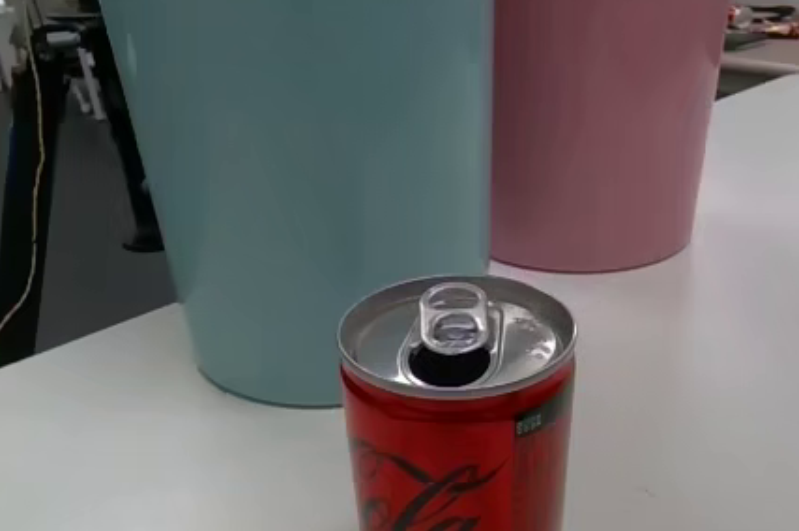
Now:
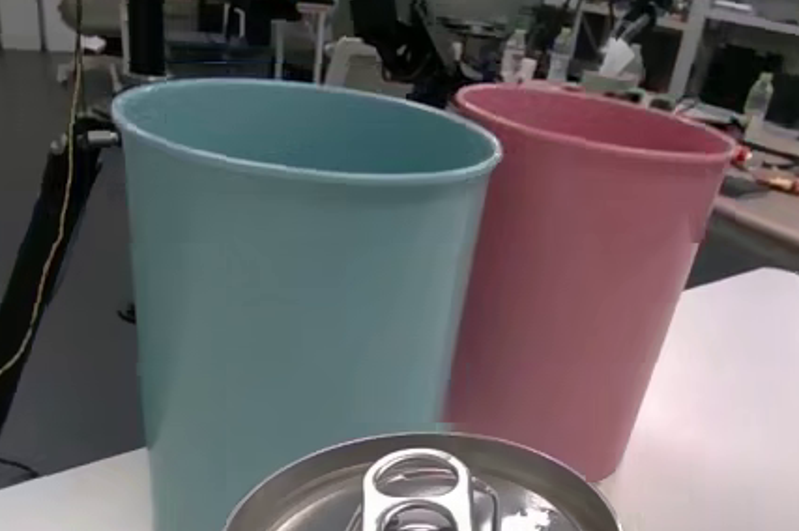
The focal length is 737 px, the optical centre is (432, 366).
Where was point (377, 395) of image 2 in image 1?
[416, 92]
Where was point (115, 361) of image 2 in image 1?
hidden
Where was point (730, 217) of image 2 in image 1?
[732, 69]
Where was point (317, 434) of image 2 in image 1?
[355, 152]
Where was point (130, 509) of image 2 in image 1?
[166, 353]
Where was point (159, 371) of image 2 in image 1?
[160, 123]
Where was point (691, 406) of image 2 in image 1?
[750, 185]
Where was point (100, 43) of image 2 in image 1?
hidden
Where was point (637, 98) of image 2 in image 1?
out of view
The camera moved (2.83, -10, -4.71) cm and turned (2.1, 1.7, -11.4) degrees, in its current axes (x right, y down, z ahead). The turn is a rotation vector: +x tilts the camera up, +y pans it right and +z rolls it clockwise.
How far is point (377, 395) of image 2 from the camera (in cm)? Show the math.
In image 1: (416, 92)
Lens distortion: small
Without the rotation = (416, 92) rotated by (-2.1, -1.7, 11.4) degrees = (446, 122)
Shift in y = 122 - 395 = -273 px
Pixels from centre = 122 - 366 = -244 px
Depth = (focal length · move down - pixels from centre · move ahead) / shift = (737 · (-10) - (-244) · (-4.71)) / (-273) = (-7370 - 1149.24) / (-273) = -8519.24 / (-273) = 31.2 cm
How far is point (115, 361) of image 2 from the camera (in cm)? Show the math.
In image 1: hidden, so can't triangulate
Depth ≈ 211.5 cm
